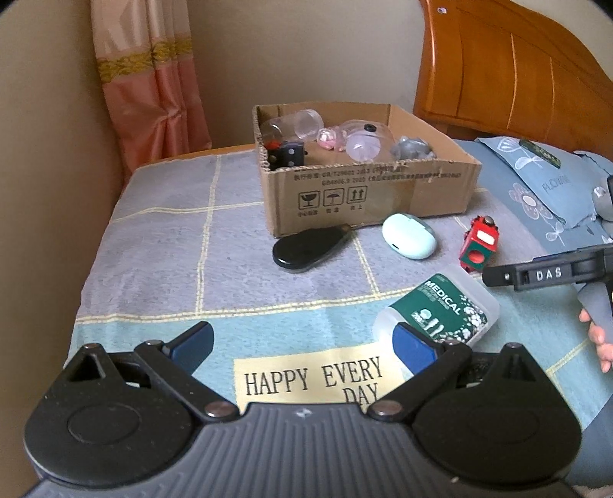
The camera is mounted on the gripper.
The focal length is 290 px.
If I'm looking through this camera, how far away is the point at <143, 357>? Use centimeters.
8.0

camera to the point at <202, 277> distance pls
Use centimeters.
25.4

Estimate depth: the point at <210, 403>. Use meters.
0.063

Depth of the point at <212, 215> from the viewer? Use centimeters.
31.8

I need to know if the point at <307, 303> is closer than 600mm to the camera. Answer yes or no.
Yes

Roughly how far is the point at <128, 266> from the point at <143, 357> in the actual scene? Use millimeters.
217

